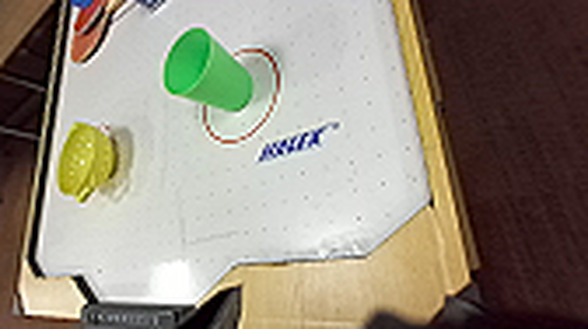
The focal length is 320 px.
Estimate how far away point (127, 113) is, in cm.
54.0
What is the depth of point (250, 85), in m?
0.379
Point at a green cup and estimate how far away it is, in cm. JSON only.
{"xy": [208, 71], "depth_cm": 31.6}
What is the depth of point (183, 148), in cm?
43.6
